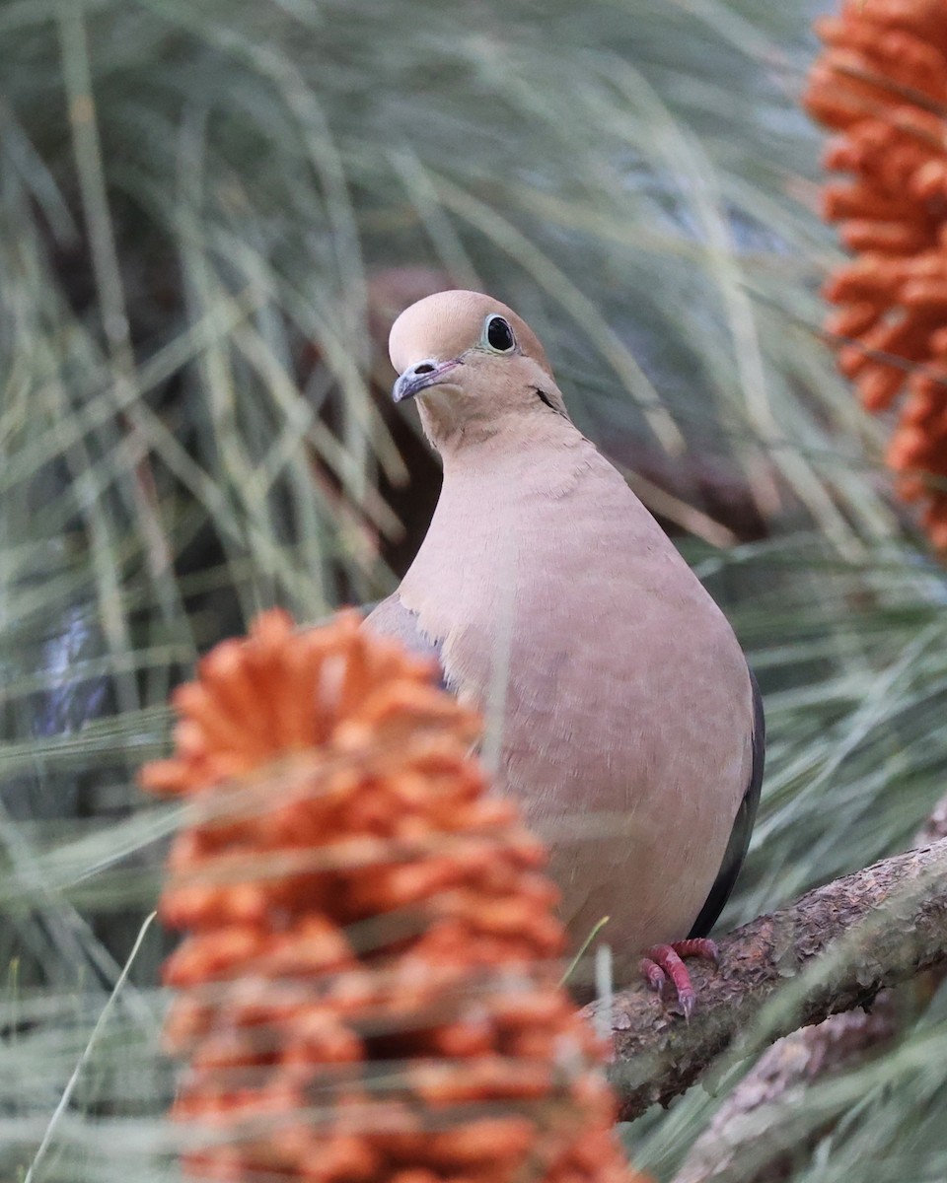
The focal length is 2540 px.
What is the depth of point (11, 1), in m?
0.68
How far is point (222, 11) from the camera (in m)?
0.71
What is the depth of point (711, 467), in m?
0.79
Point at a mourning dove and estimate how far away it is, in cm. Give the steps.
Position in the image: (579, 640)
Edge pixels: (437, 297), (692, 1007)
Apparent size = √((692 − 437)² + (1007 − 297)²) = 754 px
True size ≈ 17.5 cm
Distance from the camera = focal length × true size ÷ apparent size = 2540 × 17.5 ÷ 754 = 59.0 cm
